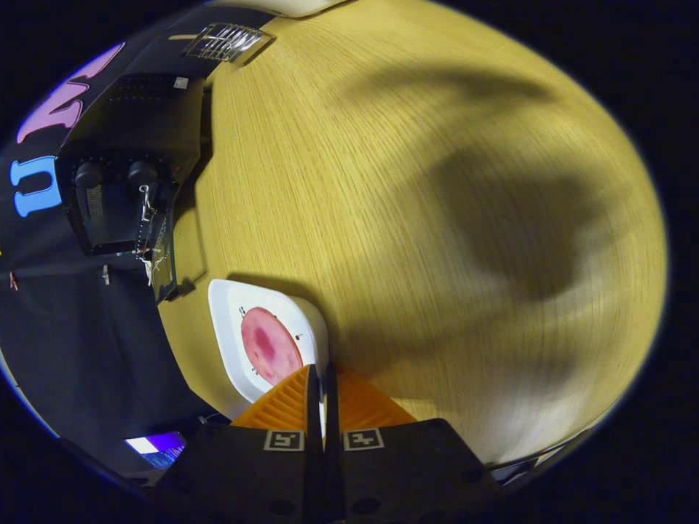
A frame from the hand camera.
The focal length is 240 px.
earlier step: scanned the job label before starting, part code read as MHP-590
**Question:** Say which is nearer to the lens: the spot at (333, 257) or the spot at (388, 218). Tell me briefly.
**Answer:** The spot at (388, 218) is nearer.

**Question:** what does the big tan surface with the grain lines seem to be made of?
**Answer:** it looks like wood, or something with a wood-grain finish.

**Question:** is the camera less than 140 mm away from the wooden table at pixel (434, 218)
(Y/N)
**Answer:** Y

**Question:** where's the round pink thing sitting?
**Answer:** it's in the white container just by the gripper's fingers.

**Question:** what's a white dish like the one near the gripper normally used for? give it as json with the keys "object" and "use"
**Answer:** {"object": "white dish", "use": "holding or serving food"}

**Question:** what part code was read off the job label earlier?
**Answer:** the part code was MHP-590.

